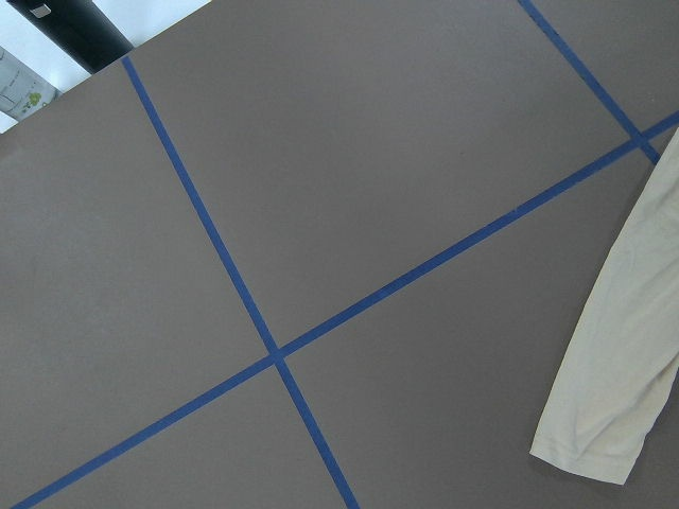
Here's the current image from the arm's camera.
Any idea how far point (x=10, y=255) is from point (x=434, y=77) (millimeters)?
Estimated: 500 mm.

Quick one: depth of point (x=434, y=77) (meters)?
It's about 0.509 m away.

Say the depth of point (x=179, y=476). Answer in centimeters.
Roughly 46.7 cm from the viewpoint.

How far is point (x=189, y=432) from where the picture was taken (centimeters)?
About 47.4 cm from the camera.

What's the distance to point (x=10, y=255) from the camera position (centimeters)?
54.7 cm, roughly.

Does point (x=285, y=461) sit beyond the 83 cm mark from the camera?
No.

